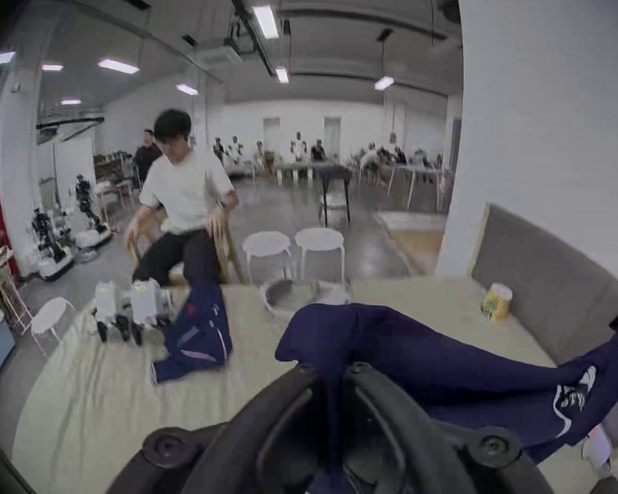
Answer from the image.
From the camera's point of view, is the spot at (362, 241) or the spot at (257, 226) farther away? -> The spot at (257, 226) lies farther out.
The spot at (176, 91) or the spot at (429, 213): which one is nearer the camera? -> It's the spot at (429, 213).
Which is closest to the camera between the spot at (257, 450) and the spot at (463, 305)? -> The spot at (257, 450) is the nearer one.
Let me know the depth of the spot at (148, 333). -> 0.64 m or so.
